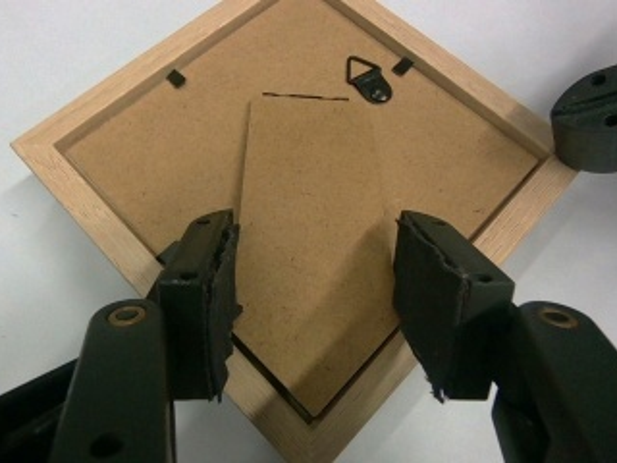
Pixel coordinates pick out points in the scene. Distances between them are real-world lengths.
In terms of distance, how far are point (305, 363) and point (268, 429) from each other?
0.054ft

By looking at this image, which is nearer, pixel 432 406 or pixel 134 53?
pixel 432 406

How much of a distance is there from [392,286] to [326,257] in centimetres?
1.7

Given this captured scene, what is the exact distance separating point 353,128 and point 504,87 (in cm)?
8.5

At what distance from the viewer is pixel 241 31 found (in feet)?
0.46

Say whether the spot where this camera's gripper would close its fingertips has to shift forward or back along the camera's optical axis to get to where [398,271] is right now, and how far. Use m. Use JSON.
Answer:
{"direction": "back", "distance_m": 0.019}

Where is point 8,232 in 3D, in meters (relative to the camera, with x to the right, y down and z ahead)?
(-0.103, 0.000, 0.135)

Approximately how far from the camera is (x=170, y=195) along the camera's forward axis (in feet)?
0.38

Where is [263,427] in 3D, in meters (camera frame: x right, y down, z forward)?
(-0.010, 0.044, 0.093)

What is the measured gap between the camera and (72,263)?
13.4 centimetres

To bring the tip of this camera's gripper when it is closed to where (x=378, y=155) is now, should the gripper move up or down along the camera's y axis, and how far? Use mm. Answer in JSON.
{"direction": "up", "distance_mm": 30}

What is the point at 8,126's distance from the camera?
150 millimetres

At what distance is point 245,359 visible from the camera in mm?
94

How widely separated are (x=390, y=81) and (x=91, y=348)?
11.7 cm

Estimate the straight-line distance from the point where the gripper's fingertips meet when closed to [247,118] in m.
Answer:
0.05

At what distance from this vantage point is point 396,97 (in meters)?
0.13

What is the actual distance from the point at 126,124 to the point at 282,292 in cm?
7.2

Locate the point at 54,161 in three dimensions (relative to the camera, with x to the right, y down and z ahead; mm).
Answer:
(-72, -20, 113)

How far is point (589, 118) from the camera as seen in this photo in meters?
0.10

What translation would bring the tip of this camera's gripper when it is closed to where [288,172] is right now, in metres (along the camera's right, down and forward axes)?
(-0.007, -0.024, 0.002)

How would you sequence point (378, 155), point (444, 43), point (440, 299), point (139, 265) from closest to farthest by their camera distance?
point (440, 299) → point (139, 265) → point (378, 155) → point (444, 43)

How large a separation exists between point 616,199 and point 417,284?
0.389 ft

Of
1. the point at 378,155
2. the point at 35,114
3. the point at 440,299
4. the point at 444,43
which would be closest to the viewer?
the point at 440,299

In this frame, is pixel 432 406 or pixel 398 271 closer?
pixel 398 271

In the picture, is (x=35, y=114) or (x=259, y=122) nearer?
(x=259, y=122)

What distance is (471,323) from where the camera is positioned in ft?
0.23

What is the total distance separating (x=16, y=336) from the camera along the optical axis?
0.12m
